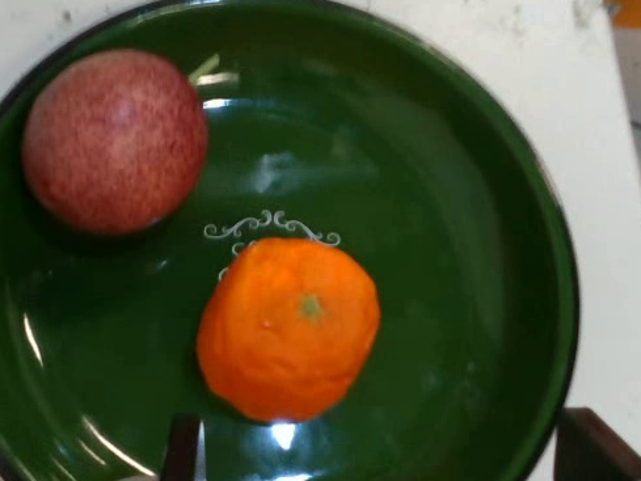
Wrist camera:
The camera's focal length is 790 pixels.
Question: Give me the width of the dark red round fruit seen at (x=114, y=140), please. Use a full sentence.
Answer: The estimated width of the dark red round fruit seen at (x=114, y=140) is 63mm.

